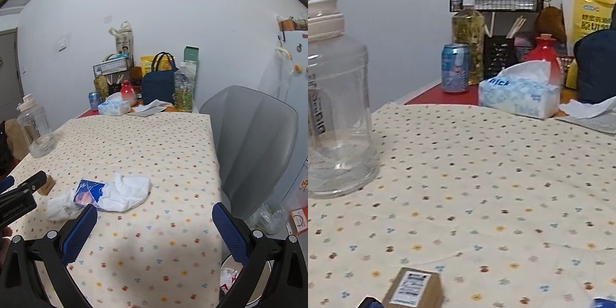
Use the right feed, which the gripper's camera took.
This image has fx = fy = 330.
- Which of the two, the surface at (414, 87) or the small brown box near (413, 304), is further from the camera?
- Looks like the surface at (414, 87).
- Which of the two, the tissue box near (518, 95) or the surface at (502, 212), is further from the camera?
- Looks like the tissue box near (518, 95).
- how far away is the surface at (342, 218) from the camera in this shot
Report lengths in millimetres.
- Estimated at 333 millimetres.
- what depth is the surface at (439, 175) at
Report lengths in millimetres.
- 410 millimetres from the camera.
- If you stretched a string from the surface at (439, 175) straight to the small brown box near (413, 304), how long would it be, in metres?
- Looks like 0.224 metres.
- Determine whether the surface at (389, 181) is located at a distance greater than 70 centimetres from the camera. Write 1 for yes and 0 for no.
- 0
